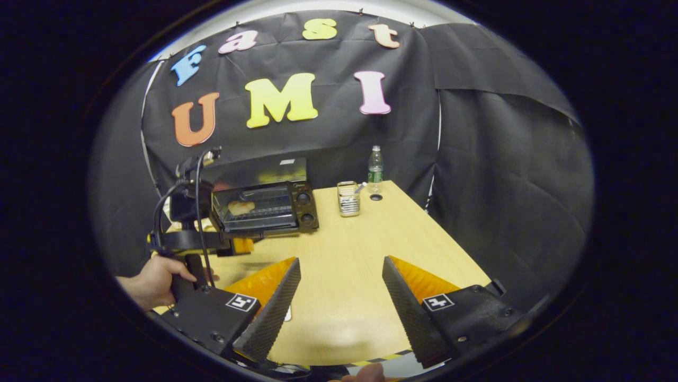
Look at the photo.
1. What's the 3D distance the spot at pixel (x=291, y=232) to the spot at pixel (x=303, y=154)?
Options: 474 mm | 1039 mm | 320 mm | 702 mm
474 mm
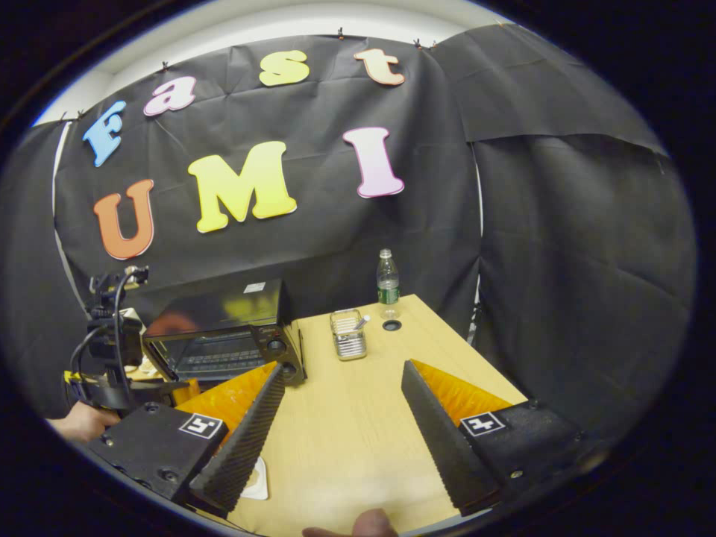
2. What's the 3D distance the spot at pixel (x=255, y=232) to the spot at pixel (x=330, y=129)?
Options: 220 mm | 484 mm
484 mm
